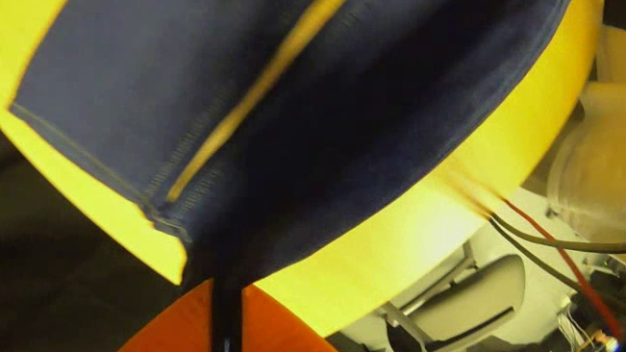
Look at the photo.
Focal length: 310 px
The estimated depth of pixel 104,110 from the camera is 201 mm.
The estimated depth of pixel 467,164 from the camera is 266 mm.
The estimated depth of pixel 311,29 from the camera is 191 mm.
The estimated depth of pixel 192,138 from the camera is 217 mm.
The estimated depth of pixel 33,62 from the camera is 172 mm.
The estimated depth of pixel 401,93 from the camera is 195 mm.
